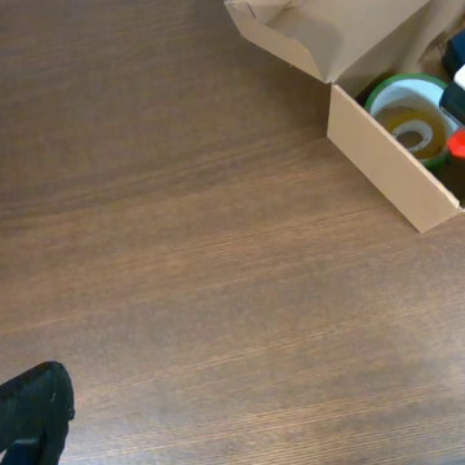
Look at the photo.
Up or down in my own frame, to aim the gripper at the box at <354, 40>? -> Up.
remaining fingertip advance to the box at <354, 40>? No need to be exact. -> 29 cm.
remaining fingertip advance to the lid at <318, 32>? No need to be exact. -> 31 cm.
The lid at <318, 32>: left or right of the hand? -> Right.
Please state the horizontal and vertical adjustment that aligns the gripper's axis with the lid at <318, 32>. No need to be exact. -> Right by 3 cm, up by 7 cm.
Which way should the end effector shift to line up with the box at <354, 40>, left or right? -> Right.
